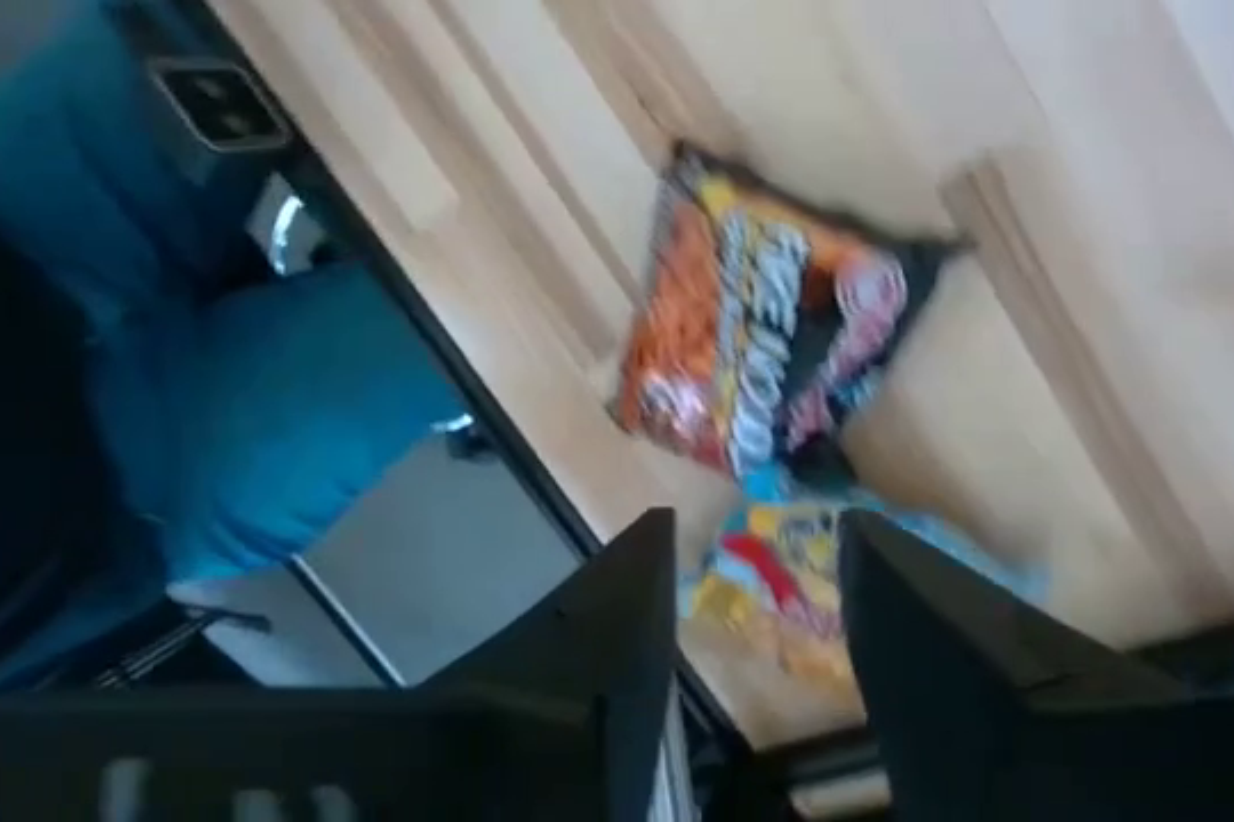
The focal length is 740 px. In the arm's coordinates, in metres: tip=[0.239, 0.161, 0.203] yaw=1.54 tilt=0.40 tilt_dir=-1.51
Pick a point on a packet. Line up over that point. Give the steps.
Packet: at (787, 297)
Where the gripper would land: (921, 290)
Offset right in the image: about -0.044 m
Offset up in the image: about -0.003 m
Image right, in the arm's axes = (cos(yaw), sin(yaw)) = (cos(1.54), sin(1.54)) = (0.031, 1.000)
Image up, in the arm's axes = (-sin(yaw), cos(yaw)) = (-1.000, 0.031)
Move = offset right * image right + offset up * image up = -0.044 * (0.031, 1.000) + (-0.003) * (-1.000, 0.031) = (0.002, -0.044) m
Target = tip + move = (0.239, 0.161) + (0.002, -0.044) = (0.241, 0.117) m
Distance to move = sqrt(0.002^2 + (-0.044)^2) = 0.044 m
Lined up before moving (within 0.02 m)? 0.044 >= 0.02, so no
